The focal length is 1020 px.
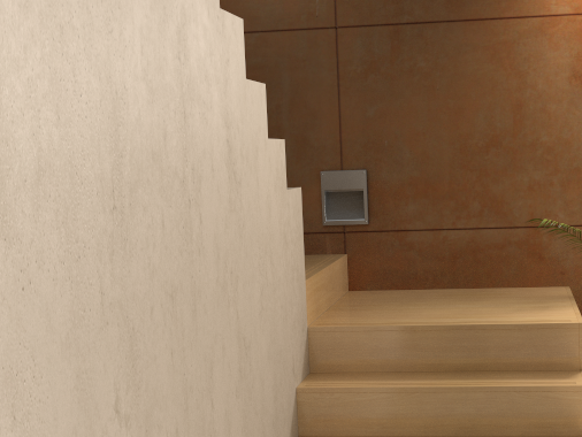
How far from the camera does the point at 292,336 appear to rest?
3.68m

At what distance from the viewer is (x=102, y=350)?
2.02 meters

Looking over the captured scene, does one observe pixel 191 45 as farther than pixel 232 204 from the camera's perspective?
No

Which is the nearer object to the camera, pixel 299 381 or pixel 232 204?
pixel 232 204

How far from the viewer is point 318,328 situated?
3931mm

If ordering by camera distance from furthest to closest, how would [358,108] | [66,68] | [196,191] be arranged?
[358,108] > [196,191] > [66,68]

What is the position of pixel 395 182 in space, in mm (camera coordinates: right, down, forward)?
(495, -172, 4831)

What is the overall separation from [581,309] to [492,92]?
110 centimetres

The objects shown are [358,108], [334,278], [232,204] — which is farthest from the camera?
[358,108]

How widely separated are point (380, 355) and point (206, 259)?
1.38 metres

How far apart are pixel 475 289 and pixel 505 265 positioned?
0.59ft

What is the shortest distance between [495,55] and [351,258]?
1.17 m

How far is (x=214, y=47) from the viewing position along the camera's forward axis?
2835mm

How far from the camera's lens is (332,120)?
4871 mm

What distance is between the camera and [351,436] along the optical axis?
367 cm

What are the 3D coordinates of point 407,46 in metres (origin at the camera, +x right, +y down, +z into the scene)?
(0.55, -0.81, 4.77)

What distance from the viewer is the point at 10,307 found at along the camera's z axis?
5.49 feet

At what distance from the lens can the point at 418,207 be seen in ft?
15.8

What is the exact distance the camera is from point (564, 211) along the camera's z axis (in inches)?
184

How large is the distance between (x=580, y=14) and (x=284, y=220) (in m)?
1.91

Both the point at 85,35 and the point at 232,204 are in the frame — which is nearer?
the point at 85,35

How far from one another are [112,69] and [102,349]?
1.85ft

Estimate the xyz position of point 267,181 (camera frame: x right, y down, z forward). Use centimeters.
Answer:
(-8, -12, 338)
